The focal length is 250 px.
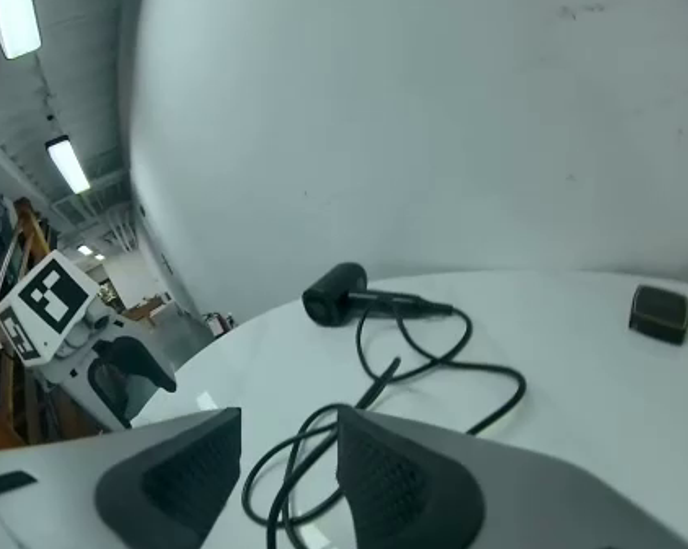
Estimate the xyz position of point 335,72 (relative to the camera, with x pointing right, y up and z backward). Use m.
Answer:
(0.002, 0.363, -0.381)

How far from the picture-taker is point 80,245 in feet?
8.33

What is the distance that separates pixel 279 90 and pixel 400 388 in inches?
23.66

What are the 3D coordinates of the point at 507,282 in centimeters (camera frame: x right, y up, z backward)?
(23.8, -1.0, -34.3)

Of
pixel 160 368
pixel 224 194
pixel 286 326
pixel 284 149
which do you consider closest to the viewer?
pixel 160 368

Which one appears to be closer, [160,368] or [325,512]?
[325,512]

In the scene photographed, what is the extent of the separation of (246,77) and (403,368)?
703 mm

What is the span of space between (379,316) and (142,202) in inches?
121.04

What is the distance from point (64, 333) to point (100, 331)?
55mm

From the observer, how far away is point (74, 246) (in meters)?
2.47

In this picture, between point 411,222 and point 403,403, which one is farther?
point 411,222

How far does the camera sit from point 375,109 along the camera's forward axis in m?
0.38

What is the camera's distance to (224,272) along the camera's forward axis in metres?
1.27

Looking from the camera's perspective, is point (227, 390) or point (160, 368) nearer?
point (160, 368)

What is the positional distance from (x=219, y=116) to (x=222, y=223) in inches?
18.83

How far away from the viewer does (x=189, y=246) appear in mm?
1542

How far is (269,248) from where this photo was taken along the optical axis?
32.31 inches

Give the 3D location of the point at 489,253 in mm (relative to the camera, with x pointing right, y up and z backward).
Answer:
(234, 34, -385)

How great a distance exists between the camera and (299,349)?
36.5cm

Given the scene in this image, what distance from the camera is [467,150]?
0.34m

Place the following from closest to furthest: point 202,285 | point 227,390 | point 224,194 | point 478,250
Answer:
1. point 227,390
2. point 478,250
3. point 224,194
4. point 202,285

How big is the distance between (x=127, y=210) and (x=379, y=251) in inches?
163.57

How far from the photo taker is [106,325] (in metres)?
0.18
